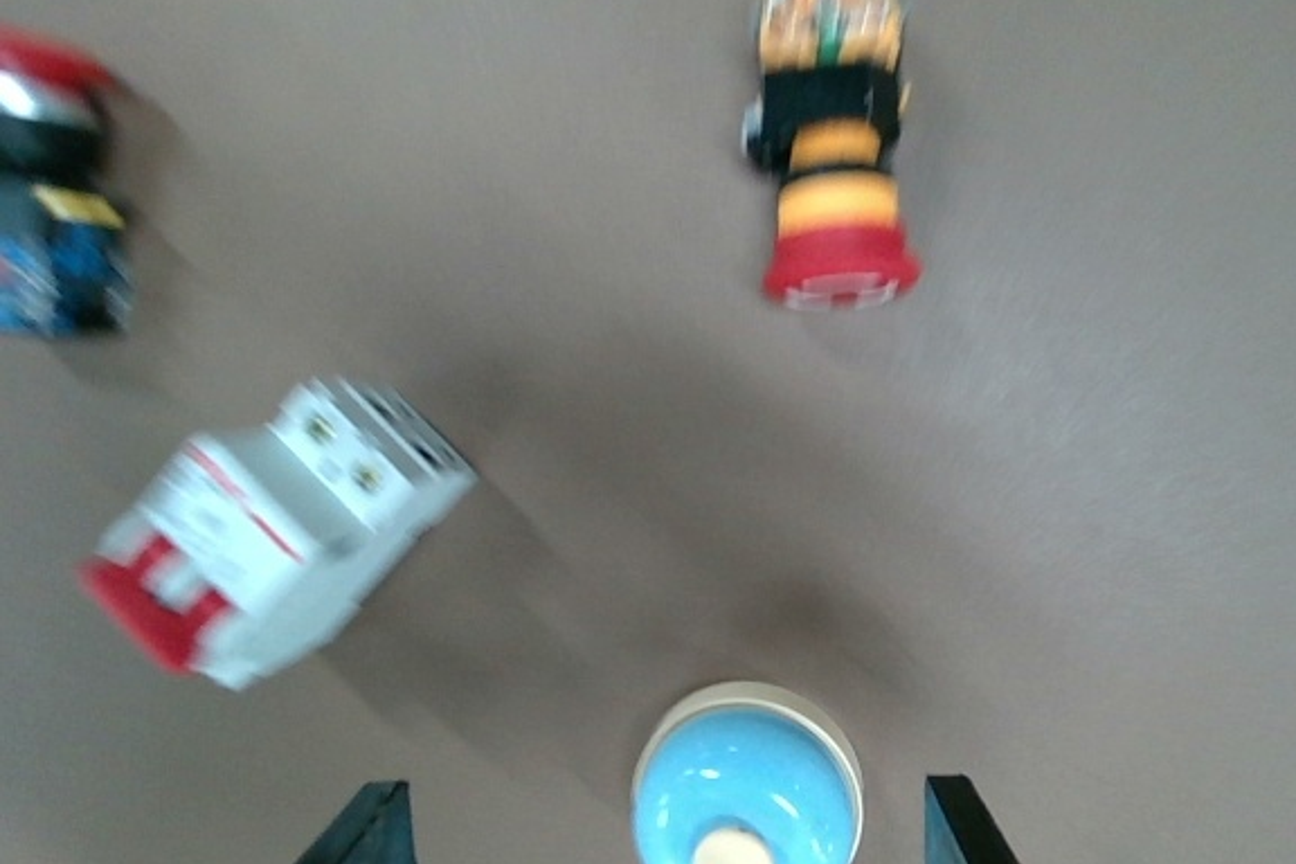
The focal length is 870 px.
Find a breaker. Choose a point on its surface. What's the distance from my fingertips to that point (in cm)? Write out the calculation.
Where the fingertips would meet: pixel (667, 793), depth ≈ 16.4 cm
Breaker: pixel (257, 541), depth ≈ 19.3 cm
Forward = object depth - fingertip depth = 19.3 - 16.4 = 2.9 cm
Right of the fingertips ≈ -9.4 cm
Down from the fingertips ≈ -4.5 cm
Total distance = sqrt(forward^2 + right^2 + down^2) = sqrt(2.9^2 + (-9.4)^2 + (-4.5)^2) = 10.8 cm
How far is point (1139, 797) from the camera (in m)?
0.24
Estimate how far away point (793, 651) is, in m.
0.24
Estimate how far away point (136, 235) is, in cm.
25.7
